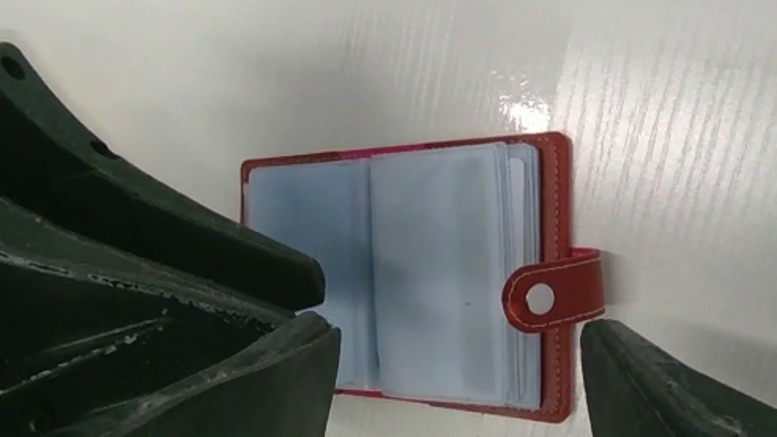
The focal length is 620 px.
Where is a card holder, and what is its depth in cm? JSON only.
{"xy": [568, 272], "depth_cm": 19.4}
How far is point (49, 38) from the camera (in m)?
0.364
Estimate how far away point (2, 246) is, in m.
0.143
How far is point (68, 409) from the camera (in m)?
0.164
